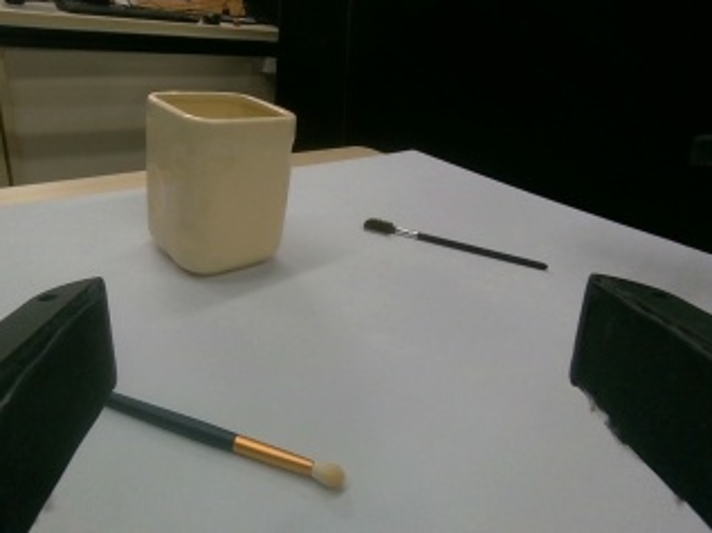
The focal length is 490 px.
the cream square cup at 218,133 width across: 98 mm.
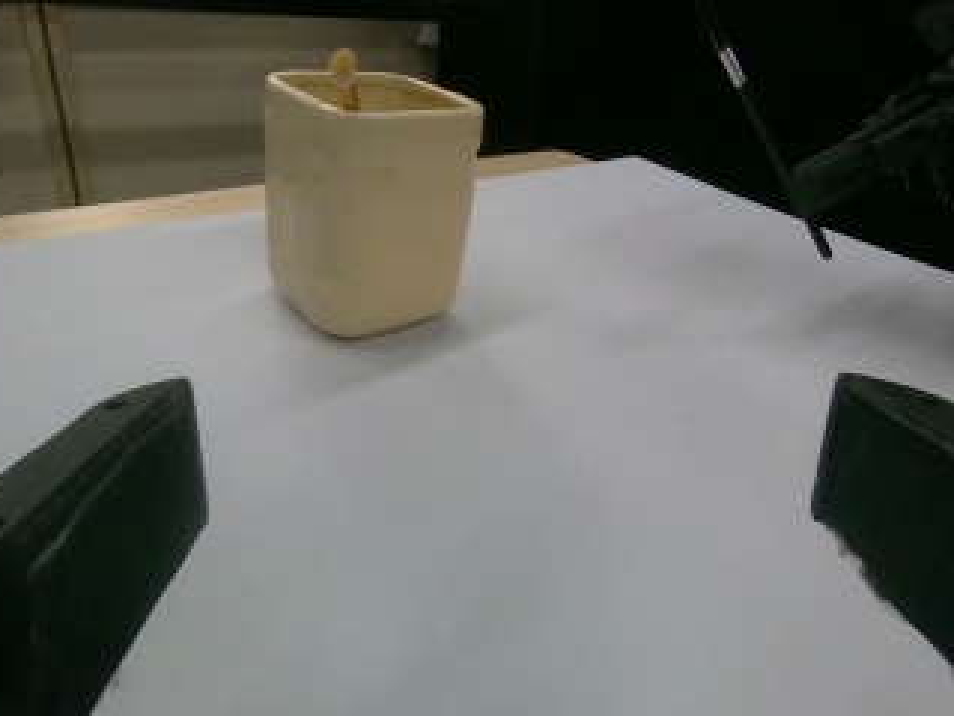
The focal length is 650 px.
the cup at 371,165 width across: 98 mm.
